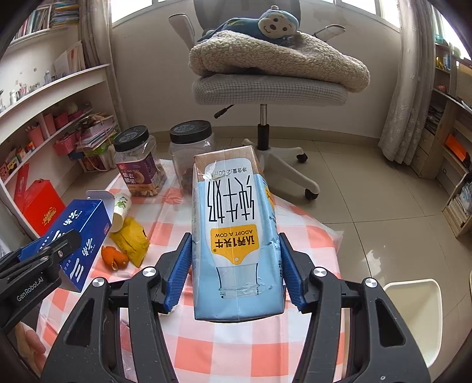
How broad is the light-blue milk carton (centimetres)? 5.1 centimeters.
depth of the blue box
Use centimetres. 14.4 centimeters.
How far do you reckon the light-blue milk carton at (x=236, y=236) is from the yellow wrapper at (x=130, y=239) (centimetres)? 30.9 centimeters.
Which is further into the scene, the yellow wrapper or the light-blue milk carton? The yellow wrapper.
